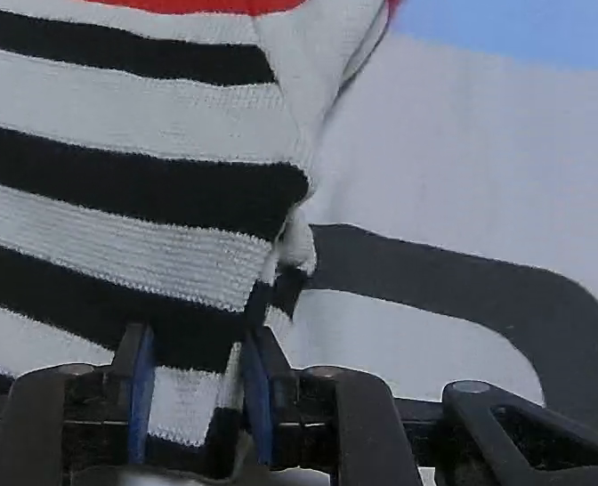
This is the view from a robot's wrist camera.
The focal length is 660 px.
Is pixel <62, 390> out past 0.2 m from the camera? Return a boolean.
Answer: False
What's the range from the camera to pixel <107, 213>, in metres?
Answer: 0.174
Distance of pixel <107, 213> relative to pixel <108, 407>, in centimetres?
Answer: 9.1
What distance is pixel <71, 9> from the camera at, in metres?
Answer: 0.211
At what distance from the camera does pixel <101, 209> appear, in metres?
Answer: 0.175
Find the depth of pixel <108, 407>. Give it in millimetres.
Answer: 92
